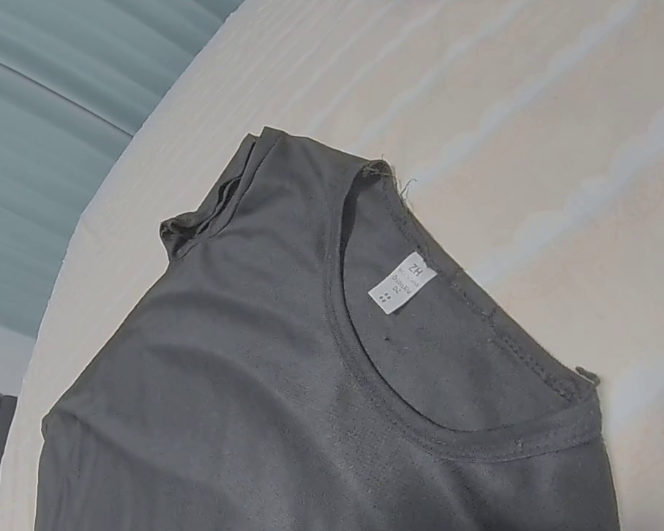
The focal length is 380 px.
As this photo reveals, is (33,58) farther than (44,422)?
Yes

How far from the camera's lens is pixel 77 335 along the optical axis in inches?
23.26

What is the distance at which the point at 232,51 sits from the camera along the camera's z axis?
30.07 inches

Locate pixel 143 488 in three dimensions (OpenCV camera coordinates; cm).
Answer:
(-14.1, 16.9, 23.2)

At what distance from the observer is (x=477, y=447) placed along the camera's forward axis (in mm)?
128

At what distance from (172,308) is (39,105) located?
1531 mm

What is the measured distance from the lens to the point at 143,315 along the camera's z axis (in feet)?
1.279

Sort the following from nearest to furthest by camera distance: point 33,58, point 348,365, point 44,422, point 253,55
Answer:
point 348,365
point 44,422
point 253,55
point 33,58

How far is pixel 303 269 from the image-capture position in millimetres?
245

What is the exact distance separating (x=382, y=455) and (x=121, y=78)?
65.10 inches

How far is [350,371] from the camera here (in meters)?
0.184

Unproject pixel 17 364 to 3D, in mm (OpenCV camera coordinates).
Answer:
(-1999, 542, 1836)

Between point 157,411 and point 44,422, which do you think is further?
point 44,422

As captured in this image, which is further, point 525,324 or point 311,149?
point 311,149

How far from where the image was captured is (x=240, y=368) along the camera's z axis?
23.6cm

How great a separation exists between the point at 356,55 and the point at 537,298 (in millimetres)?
301

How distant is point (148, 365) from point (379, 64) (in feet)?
1.121

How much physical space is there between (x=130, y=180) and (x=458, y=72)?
849 mm

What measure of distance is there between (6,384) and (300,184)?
2.527 meters

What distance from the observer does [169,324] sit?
1.086 ft

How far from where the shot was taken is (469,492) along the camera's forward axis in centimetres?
12.0

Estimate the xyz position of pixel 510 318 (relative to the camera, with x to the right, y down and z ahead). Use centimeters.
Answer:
(7.5, 1.9, 15.8)

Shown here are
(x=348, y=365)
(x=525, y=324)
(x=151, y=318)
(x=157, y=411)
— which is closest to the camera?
(x=525, y=324)
